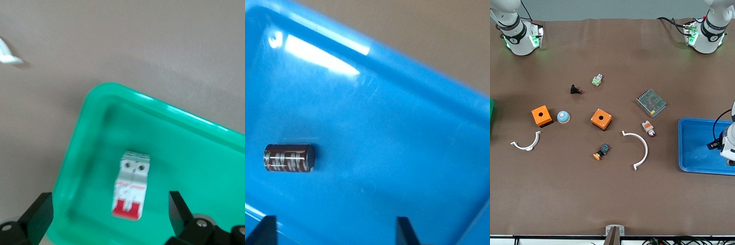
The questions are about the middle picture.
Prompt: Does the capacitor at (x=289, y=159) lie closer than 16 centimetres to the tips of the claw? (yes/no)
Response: Yes.

